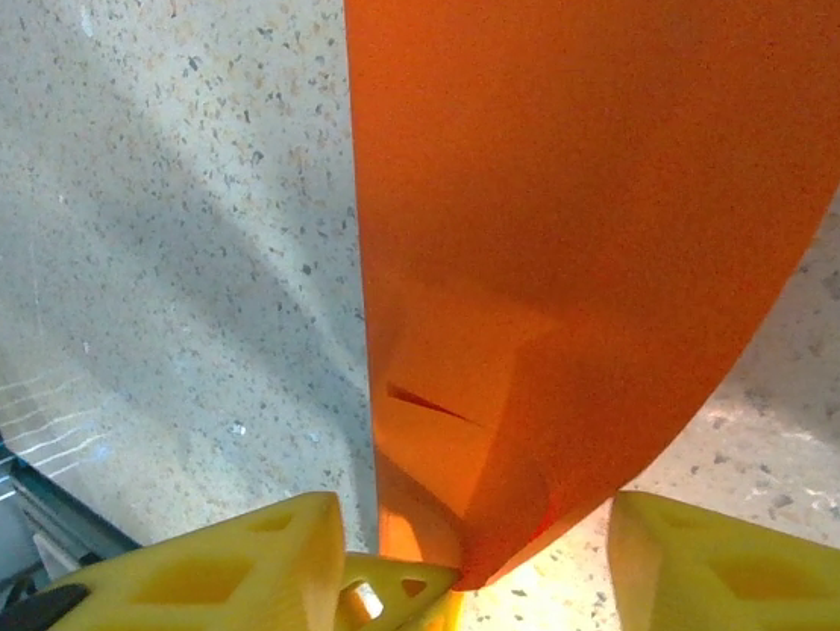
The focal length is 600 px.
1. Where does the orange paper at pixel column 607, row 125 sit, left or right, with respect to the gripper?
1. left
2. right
2
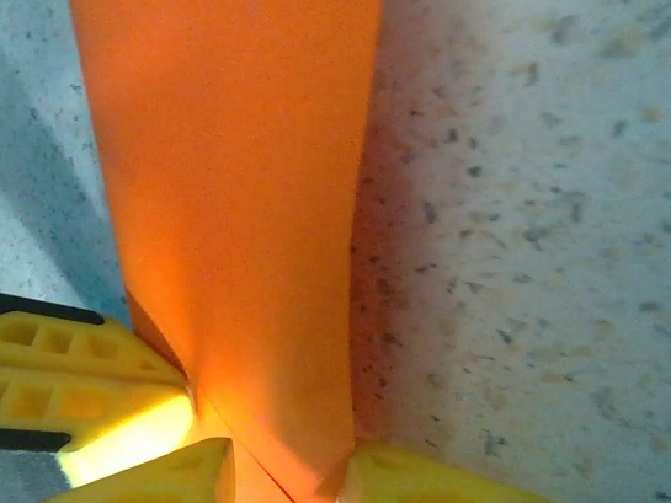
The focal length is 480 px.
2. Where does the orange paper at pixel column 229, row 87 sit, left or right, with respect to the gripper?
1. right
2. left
2
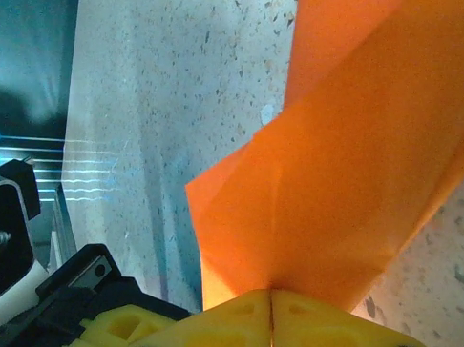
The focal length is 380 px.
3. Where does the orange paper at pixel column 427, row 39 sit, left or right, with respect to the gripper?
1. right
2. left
1
